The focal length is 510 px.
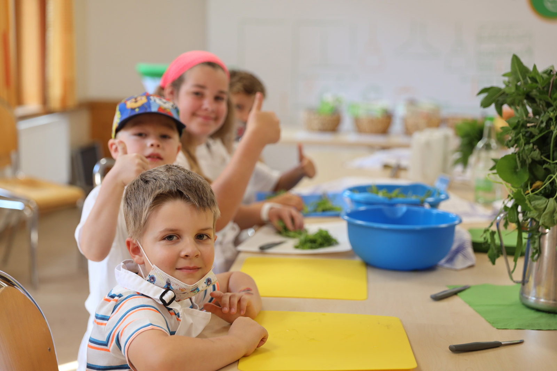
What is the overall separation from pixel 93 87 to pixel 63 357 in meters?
3.51

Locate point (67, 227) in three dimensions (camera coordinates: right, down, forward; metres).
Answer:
(-1.73, 0.35, 4.16)

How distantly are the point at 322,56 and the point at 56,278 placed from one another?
3108mm

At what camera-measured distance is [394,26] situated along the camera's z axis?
478 cm

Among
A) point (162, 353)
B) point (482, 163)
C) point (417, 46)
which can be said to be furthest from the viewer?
point (417, 46)

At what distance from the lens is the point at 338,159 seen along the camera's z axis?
2.99 meters

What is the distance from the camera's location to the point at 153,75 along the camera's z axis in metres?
3.38

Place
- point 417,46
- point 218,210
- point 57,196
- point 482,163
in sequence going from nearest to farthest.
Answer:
point 218,210 < point 482,163 < point 57,196 < point 417,46

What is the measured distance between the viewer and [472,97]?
15.7 ft

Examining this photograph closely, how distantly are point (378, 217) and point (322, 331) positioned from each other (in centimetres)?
54

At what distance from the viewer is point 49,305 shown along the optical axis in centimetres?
269

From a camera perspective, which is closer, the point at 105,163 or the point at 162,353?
the point at 162,353

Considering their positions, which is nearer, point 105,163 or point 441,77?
point 105,163

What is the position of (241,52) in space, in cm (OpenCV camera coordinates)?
(-36, -128, 485)

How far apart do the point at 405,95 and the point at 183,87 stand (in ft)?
12.2

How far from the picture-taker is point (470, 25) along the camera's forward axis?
4.71m

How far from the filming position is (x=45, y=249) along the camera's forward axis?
142 inches

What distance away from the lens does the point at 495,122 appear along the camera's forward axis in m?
2.37

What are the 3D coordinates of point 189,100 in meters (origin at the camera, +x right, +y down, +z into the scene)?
(-0.26, -0.25, 1.48)

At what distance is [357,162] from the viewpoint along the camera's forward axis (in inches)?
113

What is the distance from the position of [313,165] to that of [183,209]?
57.9 inches

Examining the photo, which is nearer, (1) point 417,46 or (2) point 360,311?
(2) point 360,311

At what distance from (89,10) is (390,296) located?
15.7 feet
